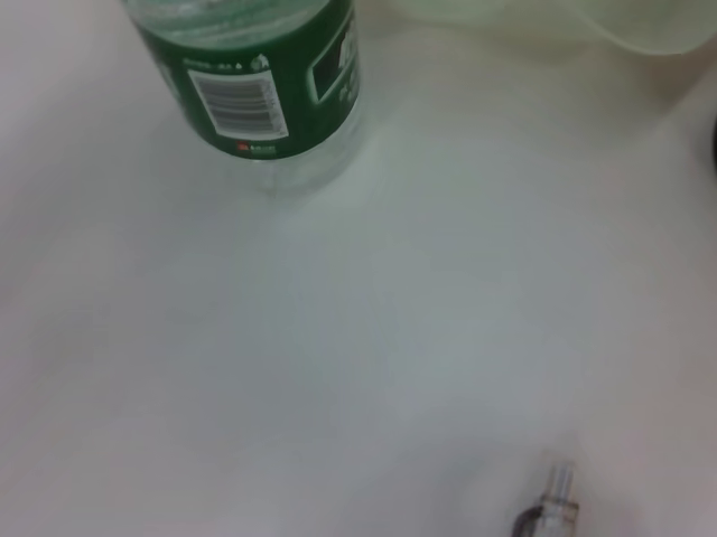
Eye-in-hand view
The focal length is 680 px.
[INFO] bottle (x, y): column 259, row 78
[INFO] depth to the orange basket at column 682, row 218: no orange basket visible
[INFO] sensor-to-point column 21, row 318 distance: 8.7 inches
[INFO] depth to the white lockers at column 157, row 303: no white lockers visible
